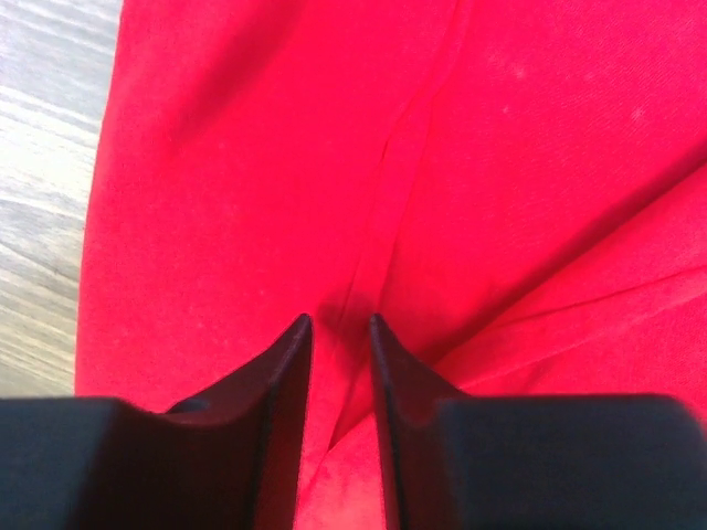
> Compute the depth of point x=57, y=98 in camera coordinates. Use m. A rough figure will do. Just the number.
0.16
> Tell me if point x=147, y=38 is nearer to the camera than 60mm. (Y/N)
N.
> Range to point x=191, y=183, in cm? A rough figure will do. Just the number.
15
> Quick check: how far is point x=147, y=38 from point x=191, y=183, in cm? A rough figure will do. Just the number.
5
